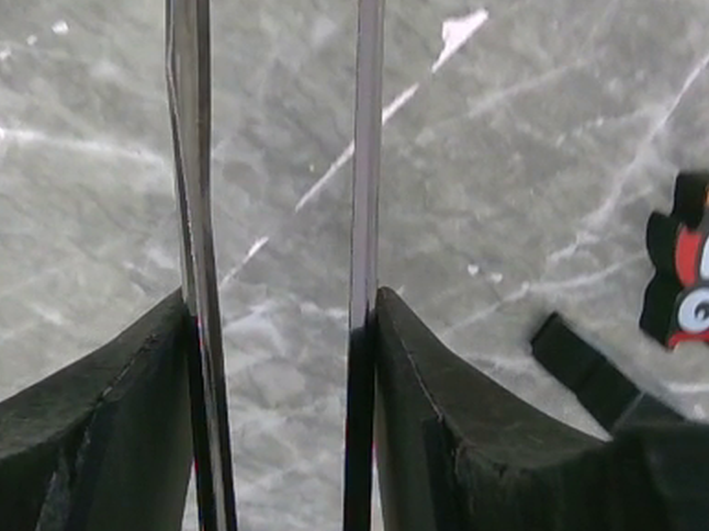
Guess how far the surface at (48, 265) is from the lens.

254 millimetres.

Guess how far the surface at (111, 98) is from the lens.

238 millimetres.

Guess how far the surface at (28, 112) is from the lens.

234 millimetres.

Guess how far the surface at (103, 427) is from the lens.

80 millimetres.

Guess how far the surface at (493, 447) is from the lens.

71 millimetres.

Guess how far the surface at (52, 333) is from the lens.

263 millimetres.

